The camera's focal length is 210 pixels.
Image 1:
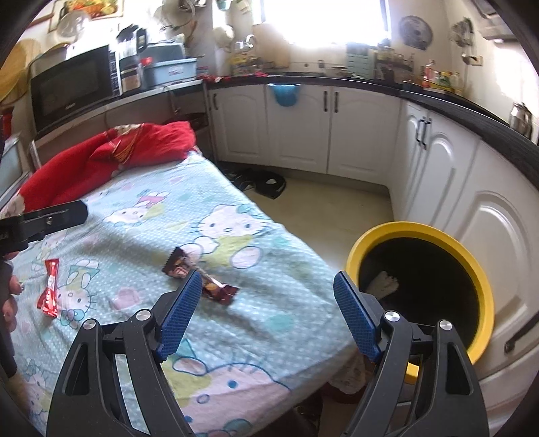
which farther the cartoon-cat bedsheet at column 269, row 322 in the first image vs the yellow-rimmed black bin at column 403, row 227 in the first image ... The yellow-rimmed black bin
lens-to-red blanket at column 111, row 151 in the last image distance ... 37.4 centimeters
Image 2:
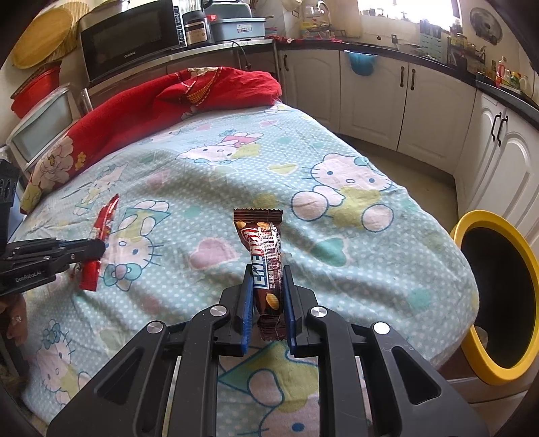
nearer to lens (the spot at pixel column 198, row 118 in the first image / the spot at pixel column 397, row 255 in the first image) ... The spot at pixel column 397, row 255 in the first image
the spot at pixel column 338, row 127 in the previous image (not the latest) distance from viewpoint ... 109.3 centimeters
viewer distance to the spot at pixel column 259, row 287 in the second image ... 10.4 centimeters
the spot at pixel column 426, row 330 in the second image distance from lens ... 9.2 centimeters
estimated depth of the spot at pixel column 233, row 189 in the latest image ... 18.9 centimeters
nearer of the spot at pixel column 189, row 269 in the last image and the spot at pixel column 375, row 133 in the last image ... The spot at pixel column 189, row 269 in the last image
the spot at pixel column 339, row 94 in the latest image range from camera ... 105.9 centimeters
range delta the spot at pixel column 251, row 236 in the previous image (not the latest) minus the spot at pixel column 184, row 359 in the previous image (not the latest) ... 10.5 centimeters
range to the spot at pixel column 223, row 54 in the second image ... 113.2 centimeters
